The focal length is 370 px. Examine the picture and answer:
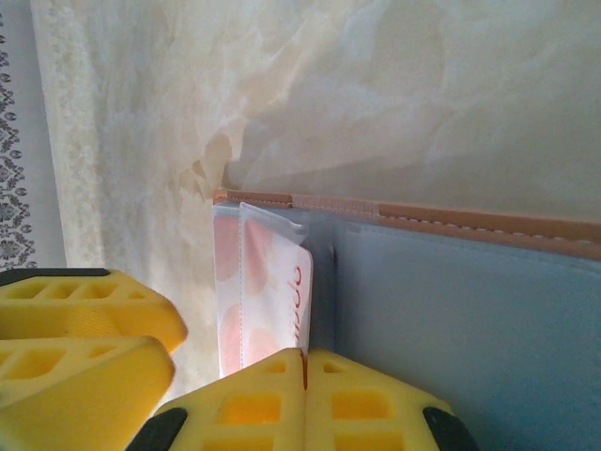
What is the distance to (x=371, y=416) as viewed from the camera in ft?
0.235

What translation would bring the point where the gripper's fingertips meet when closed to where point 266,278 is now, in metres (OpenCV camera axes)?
(-0.012, -0.019, 0.030)

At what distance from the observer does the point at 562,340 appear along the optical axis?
0.061m

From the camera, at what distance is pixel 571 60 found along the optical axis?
0.215 ft

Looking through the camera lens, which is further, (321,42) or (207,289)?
(207,289)

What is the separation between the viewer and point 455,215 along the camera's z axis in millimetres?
82

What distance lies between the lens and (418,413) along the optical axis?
0.062m

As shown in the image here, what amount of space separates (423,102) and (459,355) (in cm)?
5.8

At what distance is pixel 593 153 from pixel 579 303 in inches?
1.06

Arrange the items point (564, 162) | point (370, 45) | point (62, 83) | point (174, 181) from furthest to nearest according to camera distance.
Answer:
point (62, 83), point (174, 181), point (370, 45), point (564, 162)

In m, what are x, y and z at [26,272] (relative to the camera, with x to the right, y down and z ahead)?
(-0.100, 0.016, 0.133)

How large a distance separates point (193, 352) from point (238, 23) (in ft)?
0.570

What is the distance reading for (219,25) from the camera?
6.06 inches

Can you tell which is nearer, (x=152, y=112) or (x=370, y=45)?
(x=370, y=45)

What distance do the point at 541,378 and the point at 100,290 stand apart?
12.8cm

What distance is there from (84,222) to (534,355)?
463mm

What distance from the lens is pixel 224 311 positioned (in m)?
0.160

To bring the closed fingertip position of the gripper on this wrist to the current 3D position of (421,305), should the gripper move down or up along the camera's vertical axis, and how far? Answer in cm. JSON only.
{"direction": "up", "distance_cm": 1.8}

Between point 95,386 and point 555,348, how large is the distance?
99 millimetres

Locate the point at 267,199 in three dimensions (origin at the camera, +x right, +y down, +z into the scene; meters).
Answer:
(-0.013, -0.011, 0.142)

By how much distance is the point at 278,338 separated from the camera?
0.383 feet

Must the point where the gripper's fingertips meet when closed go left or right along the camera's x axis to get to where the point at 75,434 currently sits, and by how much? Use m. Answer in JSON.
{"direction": "left", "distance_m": 0.053}

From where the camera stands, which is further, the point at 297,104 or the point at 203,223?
the point at 203,223

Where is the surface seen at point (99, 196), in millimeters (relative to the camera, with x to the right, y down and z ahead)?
(-195, -32, 355)

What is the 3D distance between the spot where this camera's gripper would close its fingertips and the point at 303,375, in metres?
0.018

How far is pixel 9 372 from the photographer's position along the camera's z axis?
0.285 feet

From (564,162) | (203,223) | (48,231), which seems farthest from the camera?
(48,231)
